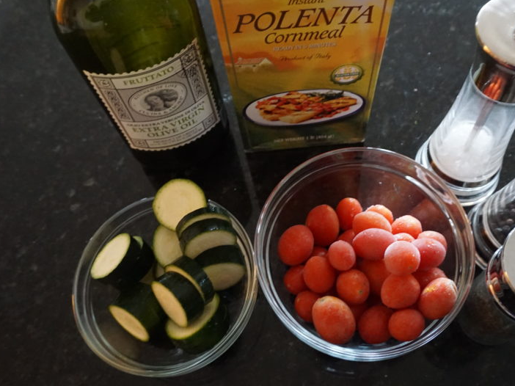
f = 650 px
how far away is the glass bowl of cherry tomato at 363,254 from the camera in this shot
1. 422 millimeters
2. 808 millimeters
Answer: 1
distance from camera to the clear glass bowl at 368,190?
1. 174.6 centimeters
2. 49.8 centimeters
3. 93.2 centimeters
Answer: 2
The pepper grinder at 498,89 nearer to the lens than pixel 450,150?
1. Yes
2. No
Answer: 1
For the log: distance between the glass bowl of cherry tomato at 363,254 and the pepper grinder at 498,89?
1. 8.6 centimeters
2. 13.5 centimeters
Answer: 2
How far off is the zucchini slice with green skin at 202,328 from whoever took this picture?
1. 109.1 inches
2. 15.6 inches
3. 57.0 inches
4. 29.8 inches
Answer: 2
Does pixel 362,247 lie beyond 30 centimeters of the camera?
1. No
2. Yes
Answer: 2
